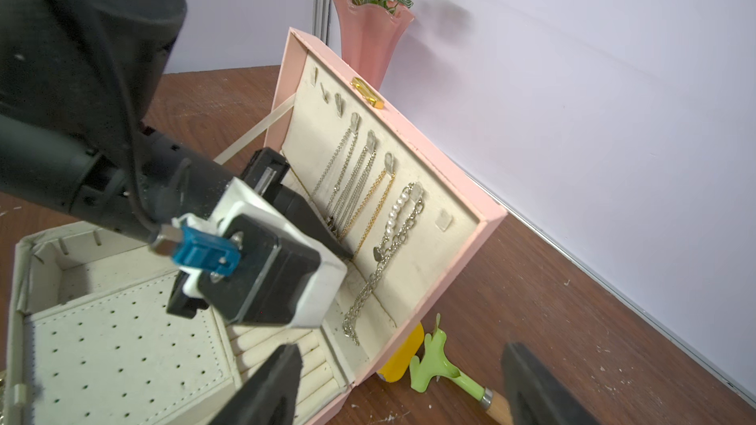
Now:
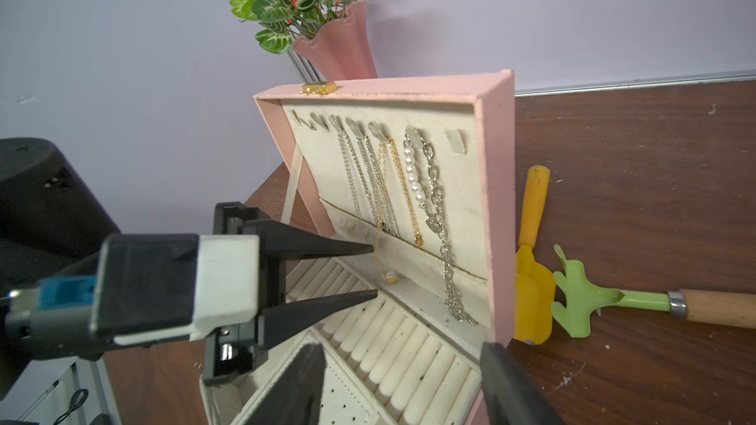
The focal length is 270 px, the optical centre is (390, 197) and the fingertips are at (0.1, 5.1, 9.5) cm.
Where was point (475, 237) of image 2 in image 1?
[405, 286]
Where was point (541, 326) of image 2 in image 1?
[396, 368]
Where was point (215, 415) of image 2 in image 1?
[25, 292]
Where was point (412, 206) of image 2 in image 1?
[371, 228]
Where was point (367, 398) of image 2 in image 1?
[228, 359]
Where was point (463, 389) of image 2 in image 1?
[319, 392]
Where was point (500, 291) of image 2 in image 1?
[399, 338]
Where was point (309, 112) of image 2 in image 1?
[336, 89]
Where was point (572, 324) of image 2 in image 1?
[416, 378]
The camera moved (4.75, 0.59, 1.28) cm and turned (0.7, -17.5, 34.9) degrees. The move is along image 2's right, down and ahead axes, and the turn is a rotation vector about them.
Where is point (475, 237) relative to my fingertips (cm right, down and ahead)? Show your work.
Match in image 1: (405, 286)
Lens distortion: small
Without the rotation = (405, 286) rotated by (-0.7, 17.5, -34.9) degrees = (543, 245)
Disparity in x = 543 - 475 = 68 px
Pixels from centre = 543 - 390 = 153 px
Depth = (focal length * move right - pixels from centre * move ahead) / disparity = (270 * 4.75 - 153 * 1.28) / 68 = (1282.5 - 195.84) / 68 = 1086.66 / 68 = 16.0 cm
Right of the camera ≈ 4.9 cm
Down from the camera ≈ 2.2 cm
From the fingertips = (right, down, depth) - fingertips = (4.9, 2.2, 16.0) - (0.1, 5.1, 9.5) = (4.8, -2.9, 6.5) cm
Is that point where the fingertips would close? no
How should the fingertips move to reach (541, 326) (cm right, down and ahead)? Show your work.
Match in image 1: (396, 368)
Lens distortion: small, but non-square pixels can throw off triangulation
Depth ≈ 24.0 cm
Right of the camera ≈ 13.3 cm
Down from the camera ≈ 10.8 cm
From the fingertips = (right, down, depth) - fingertips = (13.3, 10.8, 24.0) - (0.1, 5.1, 9.5) = (13.2, 5.7, 14.5) cm
Is that point where the fingertips would close? no
